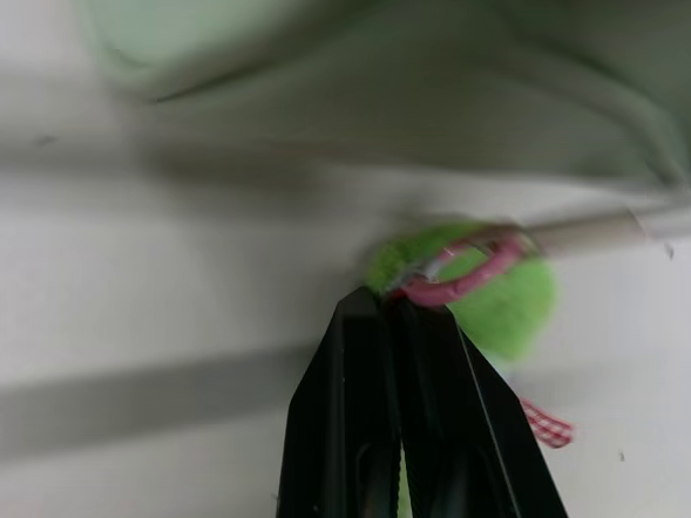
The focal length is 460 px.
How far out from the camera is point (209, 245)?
89mm

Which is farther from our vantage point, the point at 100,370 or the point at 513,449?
the point at 100,370

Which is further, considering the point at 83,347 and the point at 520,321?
the point at 520,321

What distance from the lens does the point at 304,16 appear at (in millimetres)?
89

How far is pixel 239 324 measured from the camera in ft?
0.303

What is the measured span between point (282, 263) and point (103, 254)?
1.31 inches

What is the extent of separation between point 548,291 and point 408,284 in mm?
37

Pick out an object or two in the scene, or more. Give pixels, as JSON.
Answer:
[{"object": "keychain", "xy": [505, 297]}]

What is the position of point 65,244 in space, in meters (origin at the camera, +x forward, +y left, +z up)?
(0.077, 0.048, 0.002)

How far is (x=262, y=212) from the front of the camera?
8.8 centimetres

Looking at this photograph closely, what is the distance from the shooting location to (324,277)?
3.85 inches

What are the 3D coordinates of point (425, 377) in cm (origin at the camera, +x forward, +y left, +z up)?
(6.8, -1.2, -1.7)

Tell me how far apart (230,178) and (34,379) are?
1.87 inches

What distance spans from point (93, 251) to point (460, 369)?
0.211 ft

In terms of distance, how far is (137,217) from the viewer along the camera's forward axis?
0.082 metres

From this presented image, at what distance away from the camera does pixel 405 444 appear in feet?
0.228

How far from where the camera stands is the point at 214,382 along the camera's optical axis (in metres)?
0.090

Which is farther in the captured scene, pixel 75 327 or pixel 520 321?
pixel 520 321
